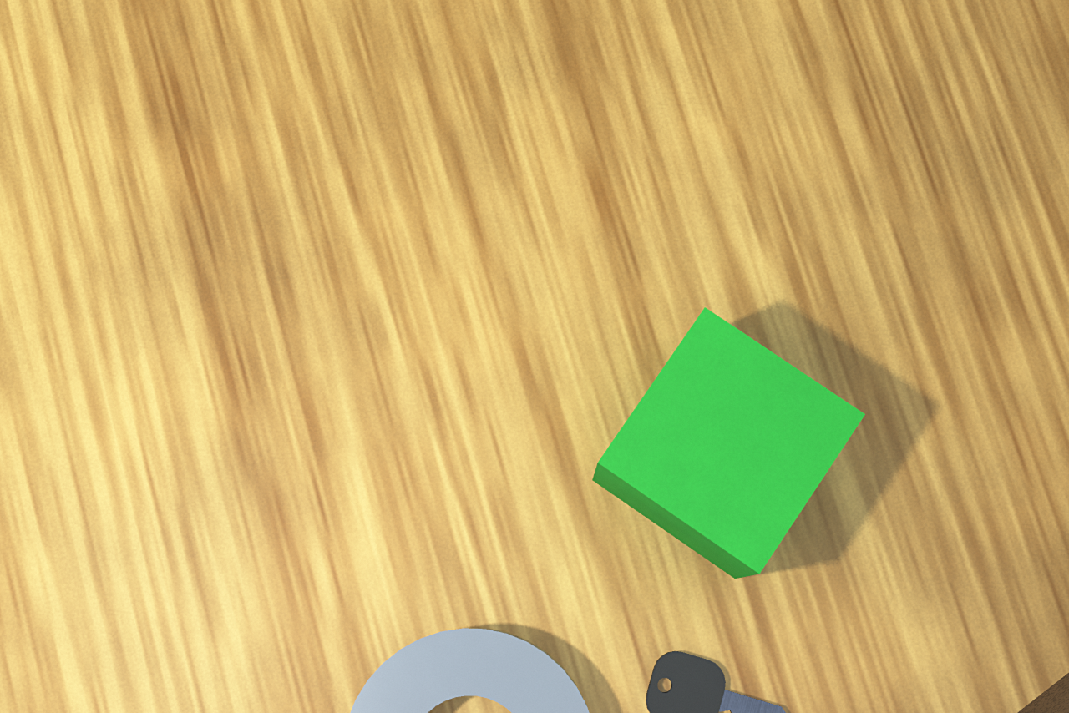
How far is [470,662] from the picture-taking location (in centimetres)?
38.0

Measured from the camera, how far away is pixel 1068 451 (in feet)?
1.336

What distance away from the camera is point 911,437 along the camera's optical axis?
1.340 ft

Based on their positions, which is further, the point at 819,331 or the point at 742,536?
the point at 819,331

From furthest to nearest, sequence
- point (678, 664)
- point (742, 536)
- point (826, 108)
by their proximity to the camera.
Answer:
point (826, 108)
point (678, 664)
point (742, 536)

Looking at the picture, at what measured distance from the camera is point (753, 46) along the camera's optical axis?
429 mm

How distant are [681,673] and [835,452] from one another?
0.259 ft

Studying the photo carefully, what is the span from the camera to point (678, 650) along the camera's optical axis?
39.9 centimetres

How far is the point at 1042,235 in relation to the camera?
41.8 centimetres

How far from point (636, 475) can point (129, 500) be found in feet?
0.484

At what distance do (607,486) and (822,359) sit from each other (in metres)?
0.073

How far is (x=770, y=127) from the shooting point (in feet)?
1.394

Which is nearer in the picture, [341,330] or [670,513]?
[670,513]

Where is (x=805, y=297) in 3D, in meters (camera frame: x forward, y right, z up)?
(0.416, 0.078, 0.017)

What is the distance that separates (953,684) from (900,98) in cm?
16.8

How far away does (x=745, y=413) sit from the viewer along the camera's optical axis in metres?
0.362

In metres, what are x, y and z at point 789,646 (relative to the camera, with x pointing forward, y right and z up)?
(0.399, 0.070, -0.080)
